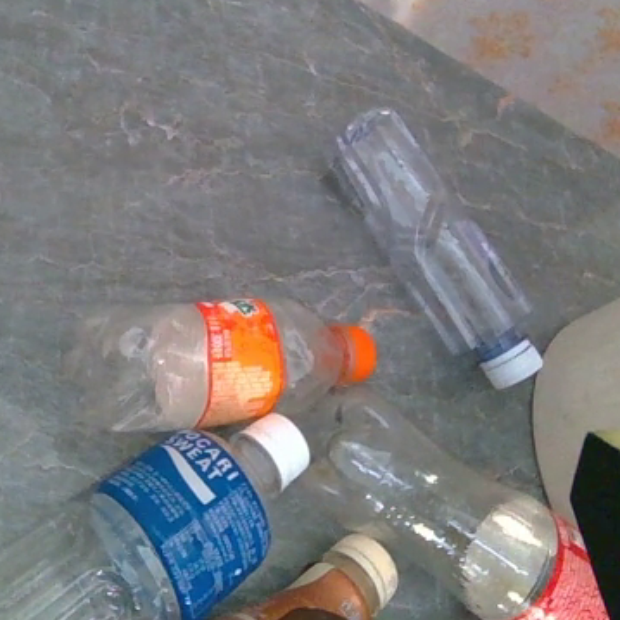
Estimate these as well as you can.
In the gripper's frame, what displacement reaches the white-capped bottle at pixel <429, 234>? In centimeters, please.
11.2 centimeters to the right / 11.2 centimeters down / 29.1 centimeters forward
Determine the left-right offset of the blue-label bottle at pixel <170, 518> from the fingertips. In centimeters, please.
2.5 centimeters to the left
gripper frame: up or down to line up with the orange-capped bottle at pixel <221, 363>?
down
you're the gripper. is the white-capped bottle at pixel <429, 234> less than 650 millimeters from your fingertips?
yes
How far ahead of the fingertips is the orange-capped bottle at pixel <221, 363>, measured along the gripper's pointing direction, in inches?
~6.6 inches
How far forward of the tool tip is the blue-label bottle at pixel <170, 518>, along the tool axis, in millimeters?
~105 millimeters
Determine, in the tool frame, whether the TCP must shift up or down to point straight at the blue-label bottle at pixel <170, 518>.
down
